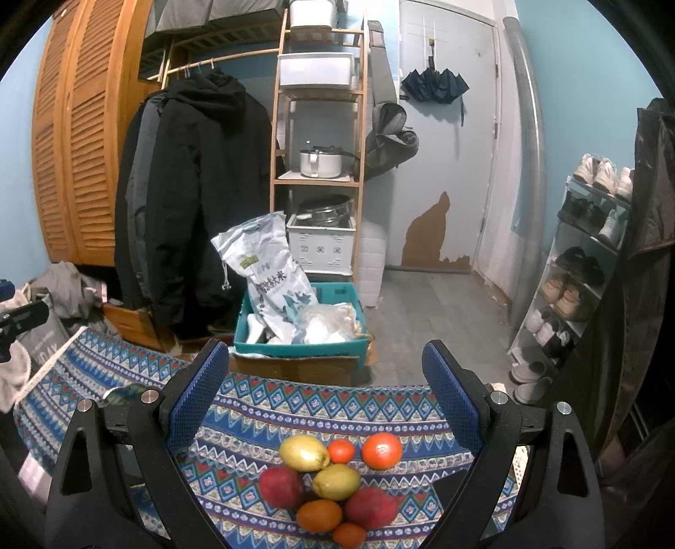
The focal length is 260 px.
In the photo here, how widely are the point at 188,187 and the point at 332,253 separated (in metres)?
0.489

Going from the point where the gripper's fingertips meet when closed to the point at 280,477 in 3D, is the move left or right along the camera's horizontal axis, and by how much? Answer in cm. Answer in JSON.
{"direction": "left", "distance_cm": 6.4}

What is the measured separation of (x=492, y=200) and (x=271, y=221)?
1543mm

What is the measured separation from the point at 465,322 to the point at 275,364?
1095mm

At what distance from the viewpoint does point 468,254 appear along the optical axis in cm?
170.4

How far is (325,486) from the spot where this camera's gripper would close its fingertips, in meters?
0.297

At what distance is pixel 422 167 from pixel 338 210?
88.0 cm

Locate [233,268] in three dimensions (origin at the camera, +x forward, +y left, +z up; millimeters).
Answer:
(622, 231, 12)

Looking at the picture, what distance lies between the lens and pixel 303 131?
967 millimetres

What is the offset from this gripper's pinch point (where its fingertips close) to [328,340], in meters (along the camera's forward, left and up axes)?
(0.529, -0.003, -0.136)

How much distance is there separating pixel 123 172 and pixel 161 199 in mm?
225

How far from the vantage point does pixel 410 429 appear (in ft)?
1.316

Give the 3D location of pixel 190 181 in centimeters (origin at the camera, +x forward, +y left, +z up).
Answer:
(60.0, 36.5, 24.5)

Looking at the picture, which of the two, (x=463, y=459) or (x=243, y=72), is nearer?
(x=463, y=459)

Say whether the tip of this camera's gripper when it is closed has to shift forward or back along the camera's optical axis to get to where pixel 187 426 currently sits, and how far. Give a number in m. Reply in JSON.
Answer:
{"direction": "back", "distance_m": 0.059}

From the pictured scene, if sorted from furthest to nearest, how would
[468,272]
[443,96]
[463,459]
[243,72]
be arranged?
1. [468,272]
2. [443,96]
3. [243,72]
4. [463,459]

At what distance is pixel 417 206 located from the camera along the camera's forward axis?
5.147ft

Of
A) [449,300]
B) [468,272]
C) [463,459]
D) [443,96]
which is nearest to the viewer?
[463,459]

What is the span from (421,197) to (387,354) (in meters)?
1.020

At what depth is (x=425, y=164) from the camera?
56.57 inches

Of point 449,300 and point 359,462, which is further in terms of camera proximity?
point 449,300

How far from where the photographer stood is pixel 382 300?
4.705ft

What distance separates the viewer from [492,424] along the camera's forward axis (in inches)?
2.33

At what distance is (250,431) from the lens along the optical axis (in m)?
0.382

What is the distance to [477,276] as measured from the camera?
1685 millimetres

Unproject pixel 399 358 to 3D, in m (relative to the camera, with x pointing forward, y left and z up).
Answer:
(1.045, -0.315, -0.366)

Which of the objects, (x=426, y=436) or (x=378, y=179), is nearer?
(x=426, y=436)
